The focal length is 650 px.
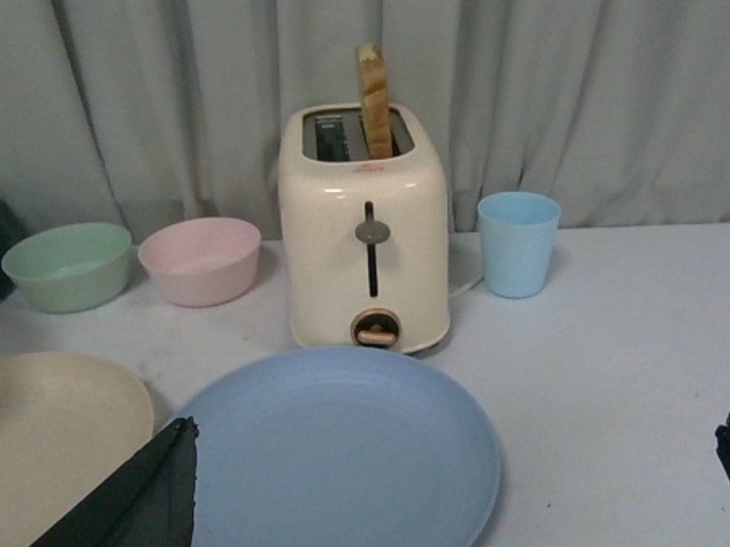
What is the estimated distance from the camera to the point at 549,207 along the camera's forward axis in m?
0.608

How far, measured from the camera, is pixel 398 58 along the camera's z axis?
0.597 m

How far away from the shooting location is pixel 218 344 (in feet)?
1.868

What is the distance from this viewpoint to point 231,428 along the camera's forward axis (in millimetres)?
461

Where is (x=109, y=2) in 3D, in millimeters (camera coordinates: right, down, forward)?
(-230, -244, 581)

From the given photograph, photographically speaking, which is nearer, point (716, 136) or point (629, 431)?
point (629, 431)

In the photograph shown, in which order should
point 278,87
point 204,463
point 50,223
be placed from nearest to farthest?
point 204,463
point 278,87
point 50,223

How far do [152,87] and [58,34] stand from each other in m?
0.094

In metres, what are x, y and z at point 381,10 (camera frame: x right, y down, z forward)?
(0.016, -0.240, 0.585)

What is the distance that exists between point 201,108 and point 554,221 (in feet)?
1.157

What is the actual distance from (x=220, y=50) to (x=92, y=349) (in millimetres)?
292

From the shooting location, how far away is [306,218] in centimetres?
46.9

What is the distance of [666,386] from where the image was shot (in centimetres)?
49.7

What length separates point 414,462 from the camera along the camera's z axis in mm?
431

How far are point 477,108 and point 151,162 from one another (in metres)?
0.337

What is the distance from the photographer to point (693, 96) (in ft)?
2.079

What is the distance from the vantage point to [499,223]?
1.872 feet

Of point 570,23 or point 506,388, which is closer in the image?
point 506,388

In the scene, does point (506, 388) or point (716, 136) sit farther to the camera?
point (716, 136)

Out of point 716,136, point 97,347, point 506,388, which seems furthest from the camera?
point 716,136

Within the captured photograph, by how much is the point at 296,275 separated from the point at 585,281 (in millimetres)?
300

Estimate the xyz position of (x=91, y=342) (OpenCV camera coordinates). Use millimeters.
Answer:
(-245, 62, 580)

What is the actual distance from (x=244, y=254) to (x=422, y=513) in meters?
0.314
